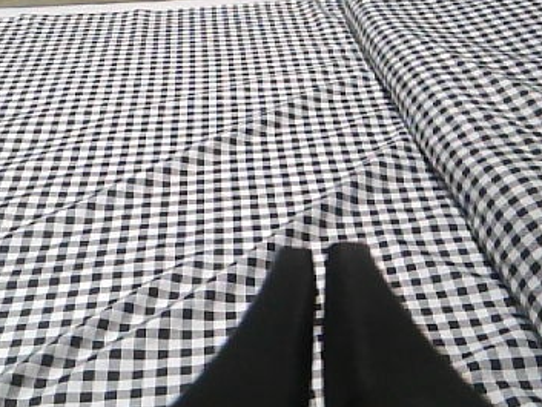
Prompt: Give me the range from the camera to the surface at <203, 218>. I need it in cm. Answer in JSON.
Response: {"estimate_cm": 88.6}

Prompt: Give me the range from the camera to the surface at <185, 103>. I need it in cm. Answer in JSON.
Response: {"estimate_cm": 111.5}

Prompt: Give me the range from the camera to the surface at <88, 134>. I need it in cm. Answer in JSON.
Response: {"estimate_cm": 105.8}

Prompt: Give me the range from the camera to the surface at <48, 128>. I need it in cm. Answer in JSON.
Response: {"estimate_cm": 107.8}

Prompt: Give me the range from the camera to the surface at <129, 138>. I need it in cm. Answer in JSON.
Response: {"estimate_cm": 103.9}

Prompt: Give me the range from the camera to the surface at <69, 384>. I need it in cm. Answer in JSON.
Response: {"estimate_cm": 69.5}

